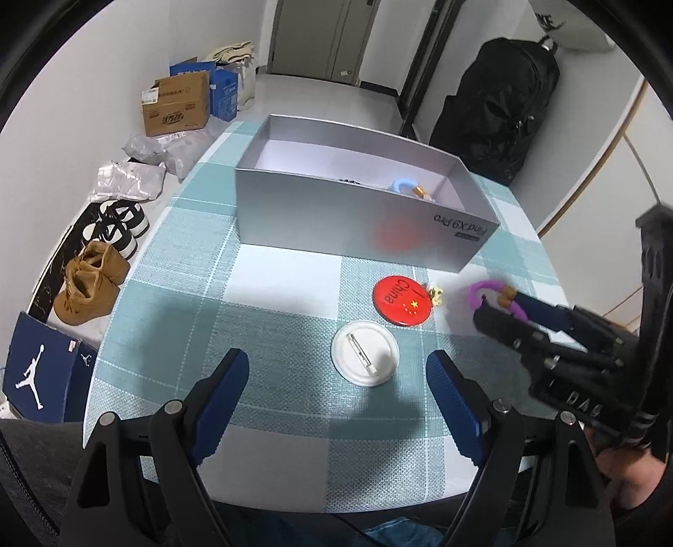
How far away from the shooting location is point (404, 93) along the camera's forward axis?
5.302ft

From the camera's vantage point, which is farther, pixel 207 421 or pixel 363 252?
pixel 363 252

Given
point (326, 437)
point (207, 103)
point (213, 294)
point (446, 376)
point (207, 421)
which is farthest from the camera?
point (207, 103)

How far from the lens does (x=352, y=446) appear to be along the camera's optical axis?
118 millimetres

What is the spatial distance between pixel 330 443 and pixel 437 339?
9.7 centimetres

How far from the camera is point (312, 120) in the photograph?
0.18 m

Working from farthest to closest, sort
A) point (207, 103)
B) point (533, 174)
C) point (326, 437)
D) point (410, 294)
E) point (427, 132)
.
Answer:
1. point (427, 132)
2. point (207, 103)
3. point (533, 174)
4. point (410, 294)
5. point (326, 437)

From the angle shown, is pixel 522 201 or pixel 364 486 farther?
pixel 522 201

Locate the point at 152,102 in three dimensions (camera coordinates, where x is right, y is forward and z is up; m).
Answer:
(-0.678, 0.586, 0.680)

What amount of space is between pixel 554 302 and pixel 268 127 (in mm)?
340

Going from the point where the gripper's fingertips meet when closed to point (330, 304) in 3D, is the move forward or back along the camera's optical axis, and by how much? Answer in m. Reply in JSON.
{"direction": "forward", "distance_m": 0.033}

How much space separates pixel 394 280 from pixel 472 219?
70mm

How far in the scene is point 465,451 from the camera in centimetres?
6.3

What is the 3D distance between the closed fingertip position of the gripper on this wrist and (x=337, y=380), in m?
0.02

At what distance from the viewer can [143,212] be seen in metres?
0.61

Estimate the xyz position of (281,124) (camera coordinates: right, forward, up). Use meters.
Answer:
(-0.045, 0.183, 0.135)

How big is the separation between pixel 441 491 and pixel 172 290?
207 mm

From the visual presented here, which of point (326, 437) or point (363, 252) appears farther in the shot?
point (363, 252)

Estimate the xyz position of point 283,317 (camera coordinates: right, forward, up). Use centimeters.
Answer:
(-3.1, 15.2, -1.8)

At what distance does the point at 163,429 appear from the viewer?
0.175ft

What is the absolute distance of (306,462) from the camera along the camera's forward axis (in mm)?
109

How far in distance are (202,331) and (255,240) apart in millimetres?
72

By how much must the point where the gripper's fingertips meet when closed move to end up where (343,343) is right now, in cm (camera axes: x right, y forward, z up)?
(0.4, 1.7, 0.2)

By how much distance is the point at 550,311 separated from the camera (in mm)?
143

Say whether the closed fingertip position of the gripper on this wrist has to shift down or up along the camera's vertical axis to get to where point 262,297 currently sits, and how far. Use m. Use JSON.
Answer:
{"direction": "up", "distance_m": 0.029}

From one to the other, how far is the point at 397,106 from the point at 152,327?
2256mm

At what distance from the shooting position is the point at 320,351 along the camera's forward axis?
14.5cm
